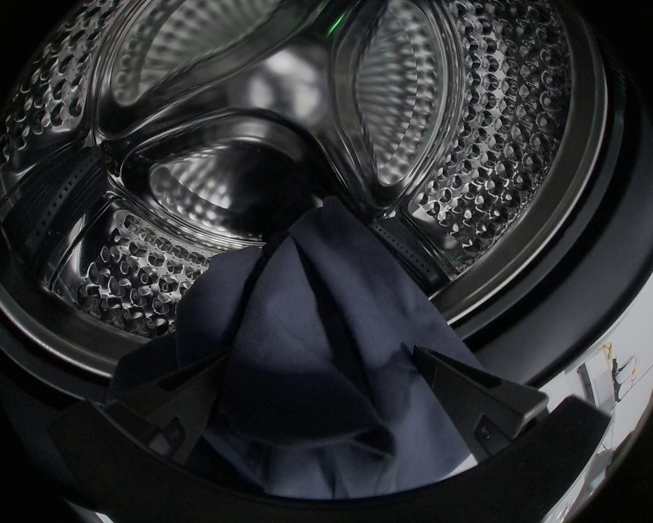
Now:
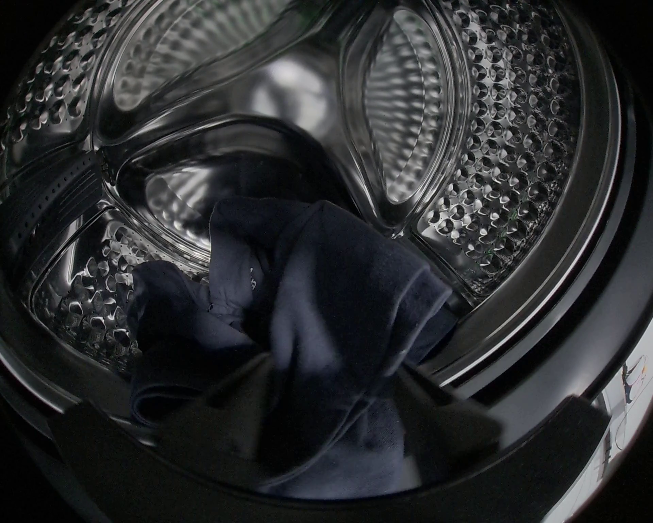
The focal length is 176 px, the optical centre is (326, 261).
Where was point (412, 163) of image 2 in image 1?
[405, 147]
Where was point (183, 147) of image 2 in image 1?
[183, 139]
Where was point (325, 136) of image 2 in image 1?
[319, 122]
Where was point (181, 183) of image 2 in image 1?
[183, 171]
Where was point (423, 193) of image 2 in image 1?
[414, 177]
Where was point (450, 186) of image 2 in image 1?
[440, 170]
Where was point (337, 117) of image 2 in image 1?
[328, 104]
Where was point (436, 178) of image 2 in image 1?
[426, 162]
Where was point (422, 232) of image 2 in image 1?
[412, 213]
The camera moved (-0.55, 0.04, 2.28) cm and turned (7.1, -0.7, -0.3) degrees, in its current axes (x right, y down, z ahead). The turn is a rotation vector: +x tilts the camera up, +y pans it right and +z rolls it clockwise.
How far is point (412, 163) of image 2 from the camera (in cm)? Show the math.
Match in image 1: (405, 147)
Lens distortion: too large to triangulate
Depth: about 24.2 cm
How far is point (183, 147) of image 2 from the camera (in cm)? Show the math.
Match in image 1: (183, 139)
Lens distortion: too large to triangulate
Depth: about 13.9 cm
